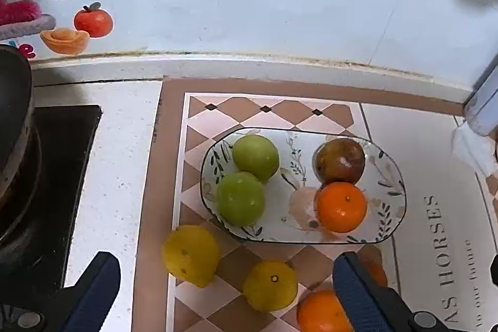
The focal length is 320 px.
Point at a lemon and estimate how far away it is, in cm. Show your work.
Position in the image: (189, 249)
Edge pixels: (164, 242), (217, 263)
Span in the image = √((217 − 164)² + (263 − 242)²) = 57 px
True span ≈ 5.9 cm
Distance = focal length × true span ÷ span in the image = 320 × 5.9 ÷ 57 = 33.1 cm
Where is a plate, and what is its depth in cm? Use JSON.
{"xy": [289, 219], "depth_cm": 37.9}
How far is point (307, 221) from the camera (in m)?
0.378
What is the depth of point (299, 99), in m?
0.487
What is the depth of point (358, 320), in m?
0.089
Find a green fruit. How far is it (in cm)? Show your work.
Position in the image: (255, 151)
Edge pixels: (235, 143), (278, 167)
Span in the image = √((278 − 235)² + (167 − 143)²) = 49 px
True span ≈ 5.9 cm
Distance = focal length × true span ÷ span in the image = 320 × 5.9 ÷ 49 = 38.5 cm
